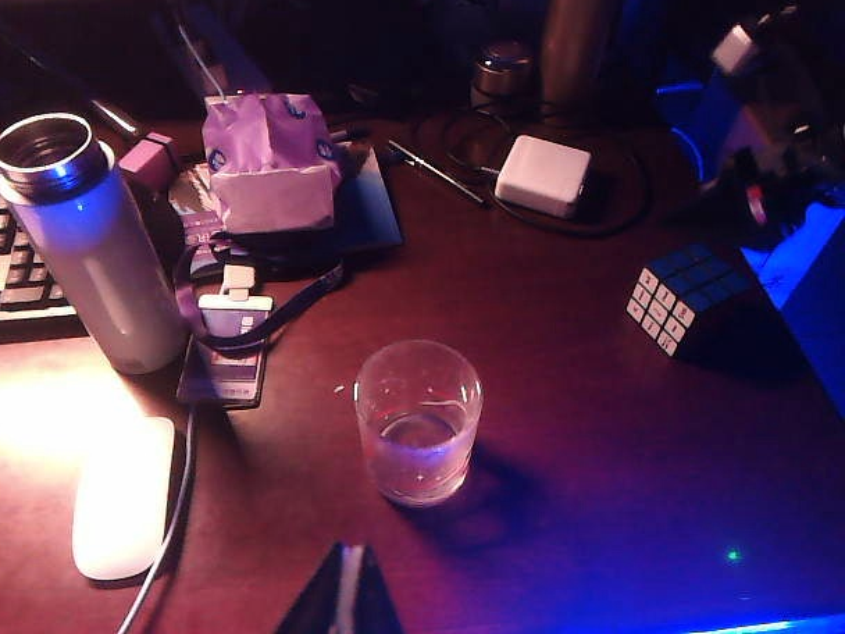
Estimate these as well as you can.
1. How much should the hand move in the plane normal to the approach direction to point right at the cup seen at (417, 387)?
The in-plane displacement from the gripper axis to the cup seen at (417, 387) amounts to 1.0 centimetres to the right and 18.8 centimetres down.
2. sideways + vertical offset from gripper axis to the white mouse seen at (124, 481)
The gripper should go 18.8 centimetres to the left and 23.6 centimetres down.
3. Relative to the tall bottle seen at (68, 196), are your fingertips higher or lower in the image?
The fingertips are lower in the image.
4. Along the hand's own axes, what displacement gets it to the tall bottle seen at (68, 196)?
The hand-frame displacement from the fingertips to the tall bottle seen at (68, 196) is 19.1 centimetres to the left, 4.4 centimetres down and 28.2 centimetres forward.
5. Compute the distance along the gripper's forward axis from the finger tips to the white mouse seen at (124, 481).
Roughly 25.1 centimetres.
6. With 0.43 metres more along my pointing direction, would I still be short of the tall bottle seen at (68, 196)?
No
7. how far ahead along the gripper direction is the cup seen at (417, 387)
Approximately 29.4 centimetres.
